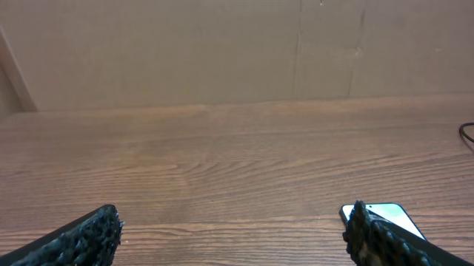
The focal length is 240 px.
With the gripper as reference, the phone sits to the right.
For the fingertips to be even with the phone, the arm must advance 15.0 cm.
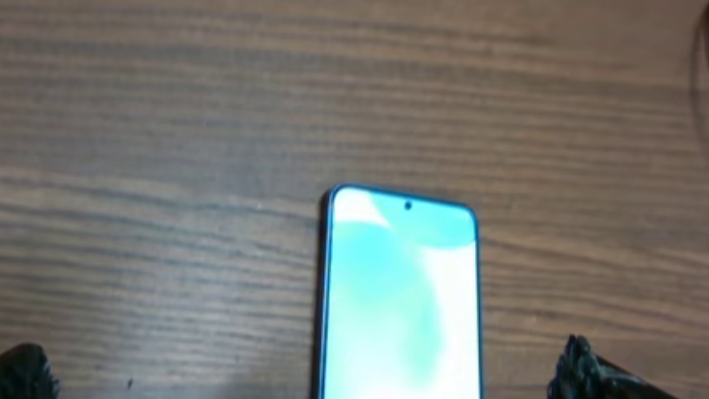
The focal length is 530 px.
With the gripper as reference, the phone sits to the right.
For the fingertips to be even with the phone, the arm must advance 9.3 cm.
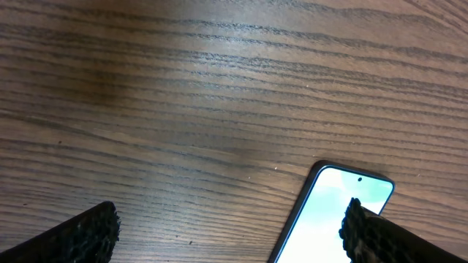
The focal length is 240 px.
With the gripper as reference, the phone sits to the right.
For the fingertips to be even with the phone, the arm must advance 5.9 cm.
